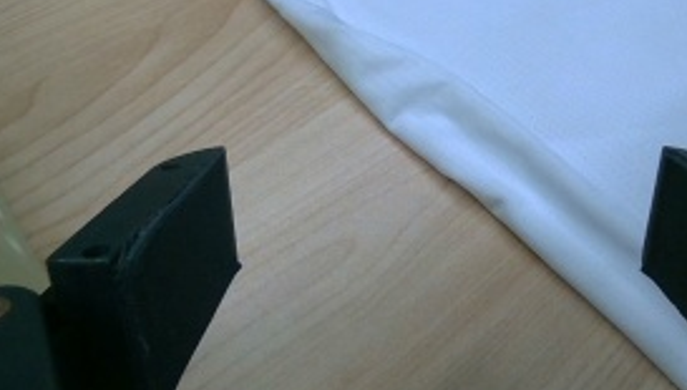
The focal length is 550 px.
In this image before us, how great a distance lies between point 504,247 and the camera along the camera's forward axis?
16.8 cm

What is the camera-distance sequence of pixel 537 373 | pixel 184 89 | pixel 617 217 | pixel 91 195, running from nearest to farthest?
pixel 537 373
pixel 617 217
pixel 91 195
pixel 184 89

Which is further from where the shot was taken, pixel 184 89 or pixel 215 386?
pixel 184 89

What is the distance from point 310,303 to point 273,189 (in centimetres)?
4.3

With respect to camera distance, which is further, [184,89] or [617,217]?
[184,89]

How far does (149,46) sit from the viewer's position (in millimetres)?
227

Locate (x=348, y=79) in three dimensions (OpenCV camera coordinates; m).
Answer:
(0.002, -0.044, 0.207)

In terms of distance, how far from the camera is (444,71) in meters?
0.21

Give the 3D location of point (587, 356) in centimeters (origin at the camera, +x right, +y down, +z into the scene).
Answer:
(6.8, 4.5, 14.8)

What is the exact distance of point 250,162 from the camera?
0.631 ft

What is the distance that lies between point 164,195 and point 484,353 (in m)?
0.11

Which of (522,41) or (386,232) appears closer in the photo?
(386,232)

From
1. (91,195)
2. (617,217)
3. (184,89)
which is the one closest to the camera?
(617,217)

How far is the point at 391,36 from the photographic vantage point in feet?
0.72

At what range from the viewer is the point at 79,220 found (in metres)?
0.18

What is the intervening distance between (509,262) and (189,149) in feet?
0.38

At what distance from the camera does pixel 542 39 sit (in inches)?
8.41

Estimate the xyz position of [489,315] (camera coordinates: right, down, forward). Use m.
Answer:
(0.043, 0.035, 0.157)

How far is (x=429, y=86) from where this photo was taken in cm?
20.2

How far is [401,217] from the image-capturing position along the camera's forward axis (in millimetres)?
176

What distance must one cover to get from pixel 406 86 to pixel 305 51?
4.5 centimetres

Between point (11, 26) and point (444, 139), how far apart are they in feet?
0.61
